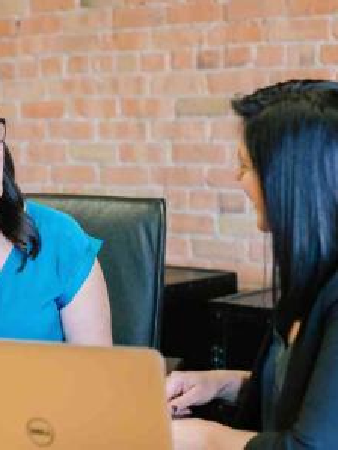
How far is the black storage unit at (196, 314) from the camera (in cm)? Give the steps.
Endpoints: (197, 267), (198, 369)
Physical size: about 28.4 cm
Apparent size = sqrt((198 - 197)^2 + (369 - 267)^2) = 102 px
Focal length: about 1230 px
Distance from the camera = focal length * physical size / apparent size = 1230 * 28.4 / 102 = 342.5 cm
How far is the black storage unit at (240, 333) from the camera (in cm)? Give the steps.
Endpoints: (240, 292), (240, 369)
Physical size: about 19.7 cm
Apparent size = 369 - 292 = 77 px
Distance from the camera = focal length * physical size / apparent size = 1230 * 19.7 / 77 = 314.7 cm
